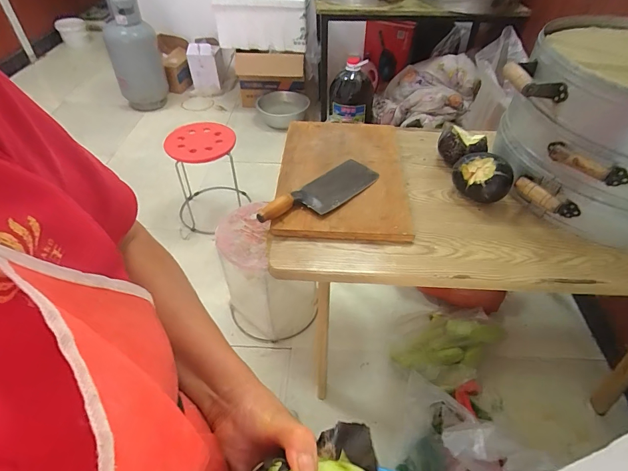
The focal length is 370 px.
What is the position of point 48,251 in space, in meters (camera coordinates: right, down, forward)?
(-0.136, 0.008, 0.195)

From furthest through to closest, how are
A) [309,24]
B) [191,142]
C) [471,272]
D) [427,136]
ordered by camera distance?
1. [309,24]
2. [191,142]
3. [427,136]
4. [471,272]

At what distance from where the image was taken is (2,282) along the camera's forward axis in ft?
0.556

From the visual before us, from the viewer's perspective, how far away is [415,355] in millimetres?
1257

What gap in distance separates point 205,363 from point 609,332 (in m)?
1.671

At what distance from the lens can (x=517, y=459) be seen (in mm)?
904

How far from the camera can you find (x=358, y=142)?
1.036 metres

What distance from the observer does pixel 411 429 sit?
1.079 m

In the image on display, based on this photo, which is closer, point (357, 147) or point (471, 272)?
point (471, 272)

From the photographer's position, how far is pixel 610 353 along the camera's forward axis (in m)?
1.398

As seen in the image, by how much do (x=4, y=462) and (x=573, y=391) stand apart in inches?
65.63

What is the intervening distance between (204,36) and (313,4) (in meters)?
0.914

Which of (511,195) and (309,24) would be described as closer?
(511,195)

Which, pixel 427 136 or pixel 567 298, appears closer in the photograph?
pixel 427 136

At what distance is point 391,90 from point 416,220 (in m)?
1.775

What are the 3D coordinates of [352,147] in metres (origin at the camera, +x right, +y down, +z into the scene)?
(0.110, -0.247, 1.034)

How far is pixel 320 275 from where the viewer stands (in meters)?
0.768

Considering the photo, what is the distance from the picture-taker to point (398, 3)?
2075 mm

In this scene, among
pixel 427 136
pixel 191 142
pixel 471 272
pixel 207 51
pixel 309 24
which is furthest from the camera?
pixel 207 51

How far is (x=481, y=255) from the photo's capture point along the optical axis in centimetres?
80.5

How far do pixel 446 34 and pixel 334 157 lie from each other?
6.152 feet

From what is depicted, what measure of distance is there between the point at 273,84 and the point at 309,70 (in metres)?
0.255

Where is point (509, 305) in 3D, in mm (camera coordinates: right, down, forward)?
(821, 295, 1537)
